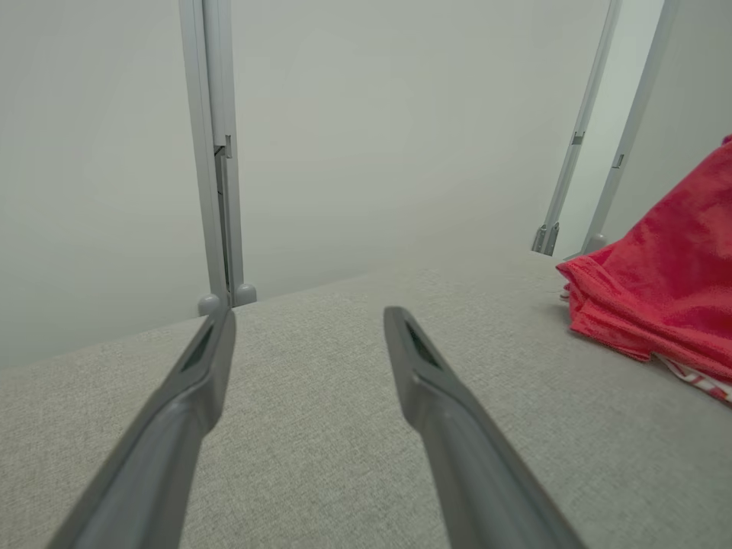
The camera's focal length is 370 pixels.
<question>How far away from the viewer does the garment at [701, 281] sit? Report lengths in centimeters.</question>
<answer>33.3 centimeters</answer>
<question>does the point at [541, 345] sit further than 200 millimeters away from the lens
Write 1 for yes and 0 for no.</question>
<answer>1</answer>
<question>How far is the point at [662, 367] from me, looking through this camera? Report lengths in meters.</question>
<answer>0.357 meters</answer>
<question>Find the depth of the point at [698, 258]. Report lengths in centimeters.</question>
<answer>33.3 centimeters</answer>
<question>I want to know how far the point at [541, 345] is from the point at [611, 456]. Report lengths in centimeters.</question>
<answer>12.5 centimeters</answer>
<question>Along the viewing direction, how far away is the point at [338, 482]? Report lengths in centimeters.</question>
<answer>19.8 centimeters</answer>
